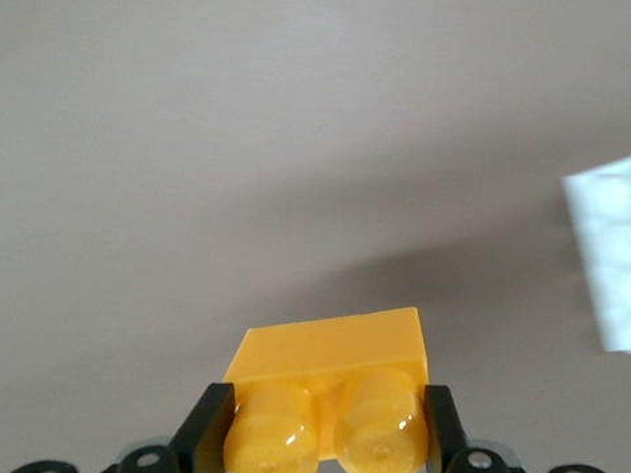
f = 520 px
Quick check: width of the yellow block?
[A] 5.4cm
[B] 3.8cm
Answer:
[A] 5.4cm
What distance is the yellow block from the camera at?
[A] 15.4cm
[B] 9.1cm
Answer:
[A] 15.4cm
